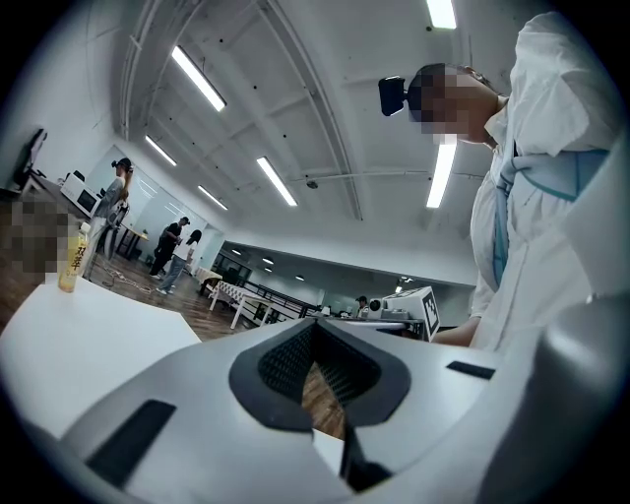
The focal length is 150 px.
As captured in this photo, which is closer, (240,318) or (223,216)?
(240,318)

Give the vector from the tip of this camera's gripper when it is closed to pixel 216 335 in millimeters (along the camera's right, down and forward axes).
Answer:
(-1551, 1290, 1784)

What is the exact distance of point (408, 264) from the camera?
2807 mm

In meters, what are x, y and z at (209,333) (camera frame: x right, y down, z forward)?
(-1.624, 1.291, 1.834)

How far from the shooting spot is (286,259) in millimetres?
5088

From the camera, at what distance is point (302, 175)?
319.4 cm

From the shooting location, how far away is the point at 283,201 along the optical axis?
4283mm

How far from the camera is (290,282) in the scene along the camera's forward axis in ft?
15.798

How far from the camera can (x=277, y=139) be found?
96.78 inches

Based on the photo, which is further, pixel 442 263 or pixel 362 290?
pixel 362 290

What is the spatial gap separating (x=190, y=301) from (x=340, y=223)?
403.4cm

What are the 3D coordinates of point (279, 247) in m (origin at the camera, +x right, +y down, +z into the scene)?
(-1.037, -0.061, 4.271)

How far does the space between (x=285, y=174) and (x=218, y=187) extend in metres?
3.234

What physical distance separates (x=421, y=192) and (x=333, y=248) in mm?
2270

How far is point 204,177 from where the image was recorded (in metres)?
4.307

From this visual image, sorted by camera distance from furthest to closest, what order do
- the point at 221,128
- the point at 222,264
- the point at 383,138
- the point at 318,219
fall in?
the point at 222,264 → the point at 318,219 → the point at 221,128 → the point at 383,138

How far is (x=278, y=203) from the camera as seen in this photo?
446.0cm

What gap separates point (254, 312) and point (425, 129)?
199.58 inches

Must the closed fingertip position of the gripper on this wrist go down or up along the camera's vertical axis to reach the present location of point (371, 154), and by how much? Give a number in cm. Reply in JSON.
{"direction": "up", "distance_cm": 161.1}

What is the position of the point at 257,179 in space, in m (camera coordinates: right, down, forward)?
(-1.595, -1.959, 3.785)

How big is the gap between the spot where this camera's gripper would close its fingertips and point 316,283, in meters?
4.682

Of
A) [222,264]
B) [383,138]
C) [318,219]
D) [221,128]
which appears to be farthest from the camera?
[222,264]

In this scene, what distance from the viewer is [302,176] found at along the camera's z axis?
3221 mm

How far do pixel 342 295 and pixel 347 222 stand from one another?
2.288 meters

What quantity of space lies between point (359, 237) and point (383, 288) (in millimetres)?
2123

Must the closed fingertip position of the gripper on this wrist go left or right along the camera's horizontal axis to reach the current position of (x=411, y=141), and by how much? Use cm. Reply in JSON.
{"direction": "right", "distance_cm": 139.7}
